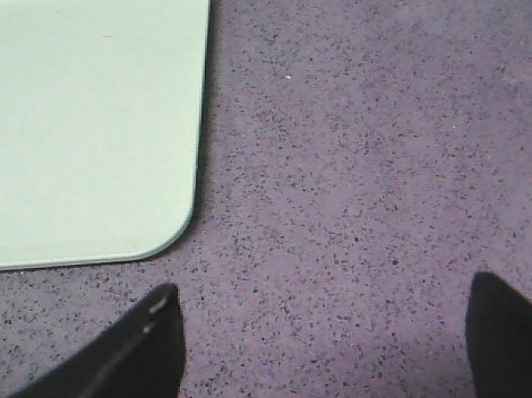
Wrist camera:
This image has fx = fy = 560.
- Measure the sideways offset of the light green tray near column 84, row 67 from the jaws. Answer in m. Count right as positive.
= -0.187
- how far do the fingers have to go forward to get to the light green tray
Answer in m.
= 0.330
